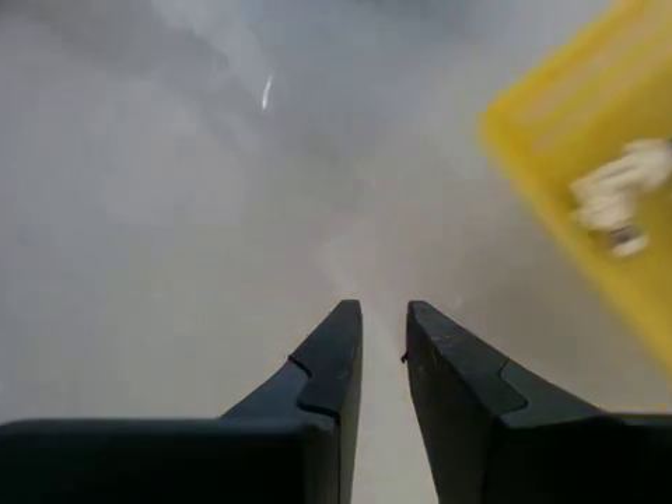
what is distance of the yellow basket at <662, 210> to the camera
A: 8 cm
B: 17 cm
B
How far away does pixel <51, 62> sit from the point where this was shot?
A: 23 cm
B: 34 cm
B
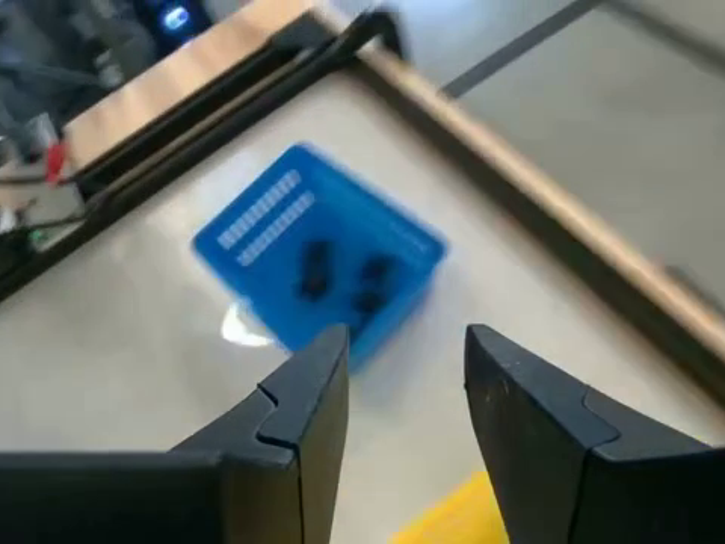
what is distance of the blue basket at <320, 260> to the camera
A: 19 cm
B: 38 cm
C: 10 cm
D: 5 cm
B
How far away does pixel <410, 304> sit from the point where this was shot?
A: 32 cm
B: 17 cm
A
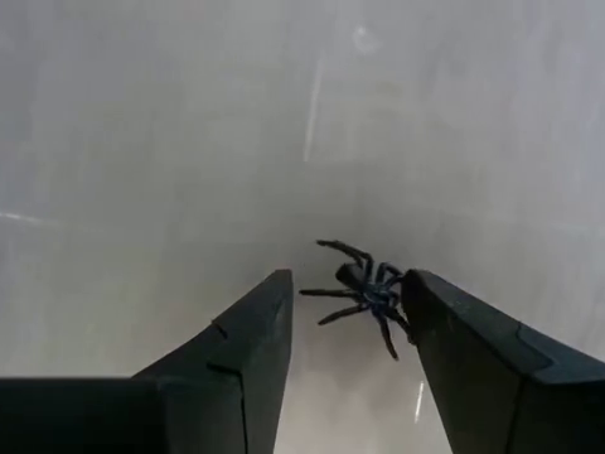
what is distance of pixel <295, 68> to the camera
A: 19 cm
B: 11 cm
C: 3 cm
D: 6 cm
B
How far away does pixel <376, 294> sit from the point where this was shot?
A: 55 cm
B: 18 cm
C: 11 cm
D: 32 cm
C
